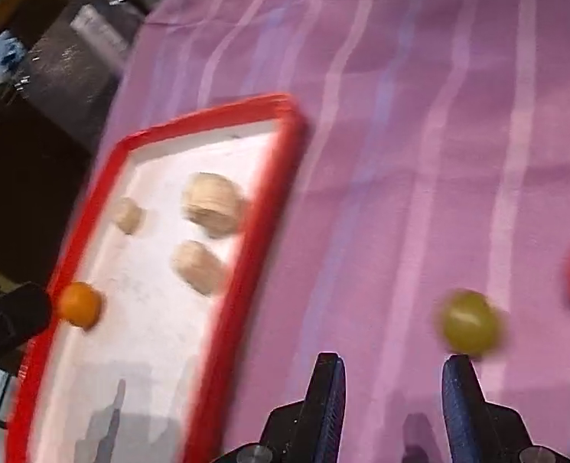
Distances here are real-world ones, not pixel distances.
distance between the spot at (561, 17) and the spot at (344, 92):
0.152 m.
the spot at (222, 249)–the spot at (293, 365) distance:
0.098 m.
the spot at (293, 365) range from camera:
0.221 m.
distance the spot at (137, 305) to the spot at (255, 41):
0.231 m.
